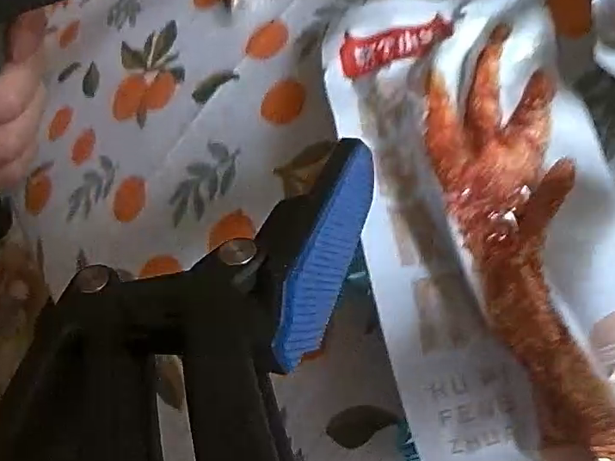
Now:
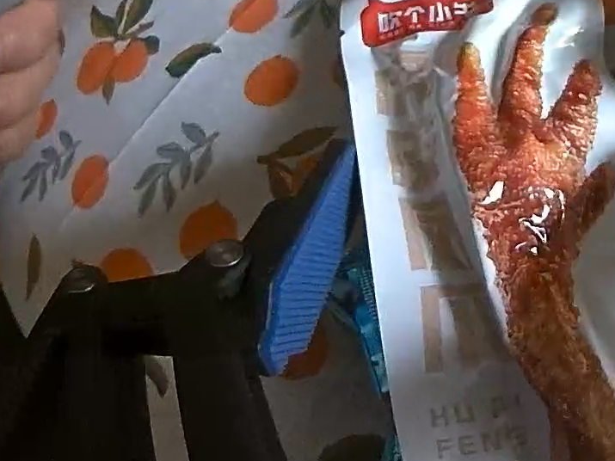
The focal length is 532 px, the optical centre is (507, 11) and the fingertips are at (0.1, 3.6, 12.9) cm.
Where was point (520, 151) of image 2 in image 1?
[484, 155]
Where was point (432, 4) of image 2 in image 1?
[401, 35]
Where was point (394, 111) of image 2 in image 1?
[377, 133]
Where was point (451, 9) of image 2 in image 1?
[418, 38]
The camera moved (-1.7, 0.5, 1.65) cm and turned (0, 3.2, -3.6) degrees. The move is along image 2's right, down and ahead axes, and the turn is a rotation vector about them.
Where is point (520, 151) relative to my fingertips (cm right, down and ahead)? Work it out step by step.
In image 1: (484, 155)
Lens distortion: small
With the camera's turn undone = (484, 155) rotated by (0, -3.2, 3.6) degrees = (445, 153)
Disparity in x = 445 - 520 = -75 px
Pixels from centre = 445 - 507 = -62 px
Depth = (focal length * move right - pixels from centre * move ahead) / disparity = (532 * (-1.7) - (-62) * 1.65) / (-75) = (-904.4 - (-102.3)) / (-75) = -802.1 / (-75) = 10.7 cm
Right of the camera = (x - centre x) * depth / focal length = (520 - 507) * 10.7 / 532 = 0.3 cm
Down from the camera = (y - centre y) * depth / focal length = (151 - 11) * 10.7 / 532 = 2.8 cm
Offset = (right, down, depth) - fingertips = (0.3, 2.8, 10.7) - (0.1, 3.6, 12.9) = (0.2, -0.8, -2.2) cm
Is that point where the fingertips would close? maybe
